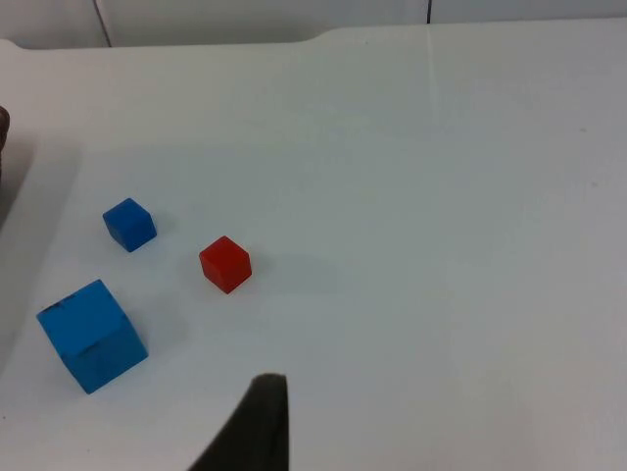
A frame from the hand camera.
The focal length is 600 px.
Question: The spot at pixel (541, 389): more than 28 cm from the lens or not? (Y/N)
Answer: Y.

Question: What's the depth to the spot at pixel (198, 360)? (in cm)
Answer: It's roughly 44.5 cm from the lens.

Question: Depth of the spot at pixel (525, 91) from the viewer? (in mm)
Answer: It's 627 mm away.

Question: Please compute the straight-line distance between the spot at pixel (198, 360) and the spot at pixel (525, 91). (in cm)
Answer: That's roughly 43.4 cm.

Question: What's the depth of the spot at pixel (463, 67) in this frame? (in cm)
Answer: About 66.3 cm.

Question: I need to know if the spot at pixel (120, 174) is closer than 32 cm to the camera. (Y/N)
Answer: N.

